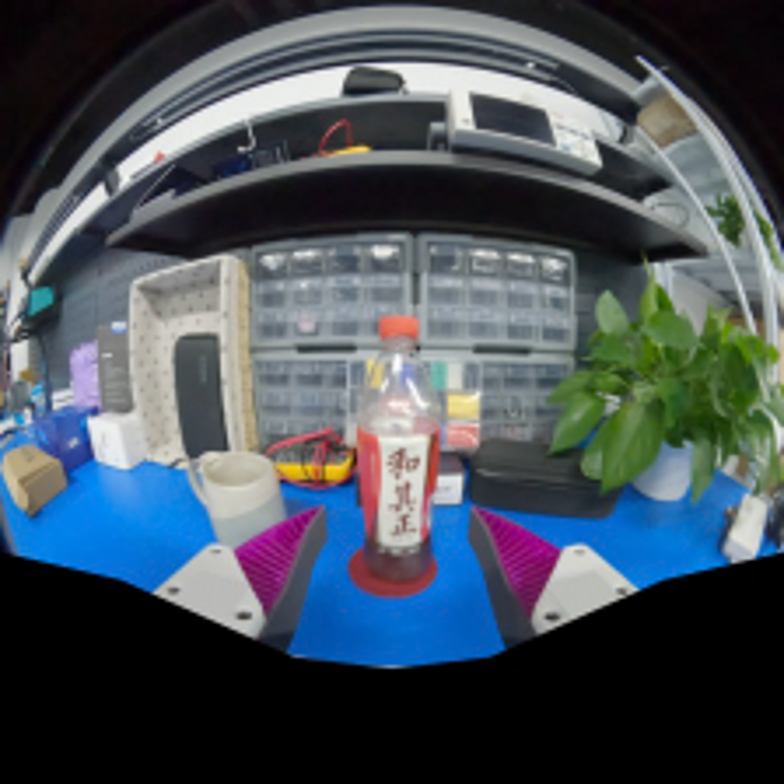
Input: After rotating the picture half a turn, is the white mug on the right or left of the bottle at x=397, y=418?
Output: right
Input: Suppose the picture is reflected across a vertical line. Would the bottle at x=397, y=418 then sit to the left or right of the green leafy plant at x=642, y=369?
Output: right
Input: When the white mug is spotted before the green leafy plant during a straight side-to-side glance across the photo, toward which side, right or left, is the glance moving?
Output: right
